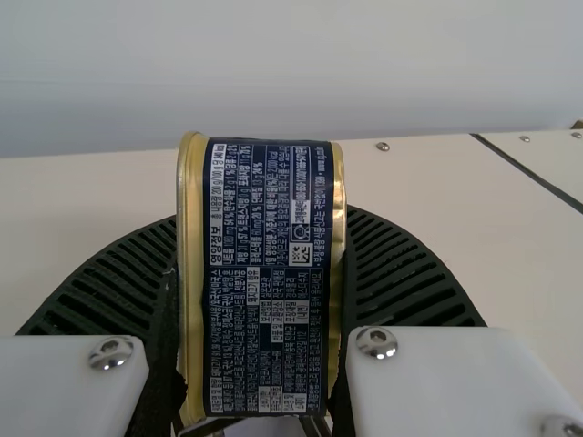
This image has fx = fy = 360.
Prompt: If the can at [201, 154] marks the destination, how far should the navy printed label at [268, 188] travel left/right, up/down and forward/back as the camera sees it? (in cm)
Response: Left 1.8 cm / up 1.0 cm / back 0.1 cm

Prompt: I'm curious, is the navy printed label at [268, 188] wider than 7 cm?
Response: No

